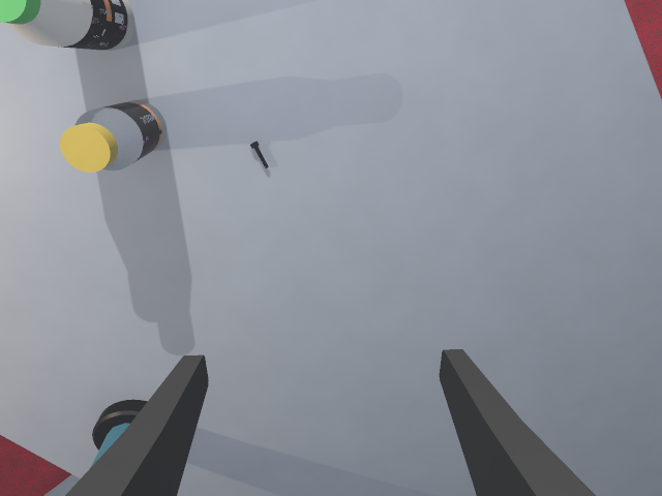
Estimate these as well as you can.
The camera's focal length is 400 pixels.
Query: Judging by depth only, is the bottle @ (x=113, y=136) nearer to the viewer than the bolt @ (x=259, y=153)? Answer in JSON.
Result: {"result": true}
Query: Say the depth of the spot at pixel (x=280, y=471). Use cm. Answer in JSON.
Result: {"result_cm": 55}
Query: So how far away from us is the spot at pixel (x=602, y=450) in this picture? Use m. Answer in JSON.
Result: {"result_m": 0.60}
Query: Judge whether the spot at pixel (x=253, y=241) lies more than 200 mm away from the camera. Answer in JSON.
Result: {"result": true}
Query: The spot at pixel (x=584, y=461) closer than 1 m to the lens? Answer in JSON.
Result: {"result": true}
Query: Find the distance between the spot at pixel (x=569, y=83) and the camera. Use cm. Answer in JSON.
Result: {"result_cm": 37}
